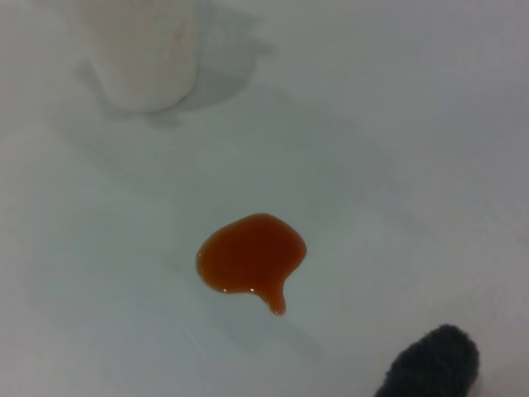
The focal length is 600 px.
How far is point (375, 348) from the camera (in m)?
0.237
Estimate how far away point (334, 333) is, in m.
0.242
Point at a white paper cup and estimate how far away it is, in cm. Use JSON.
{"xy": [142, 40], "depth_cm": 29.1}
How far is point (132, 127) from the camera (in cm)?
32.8
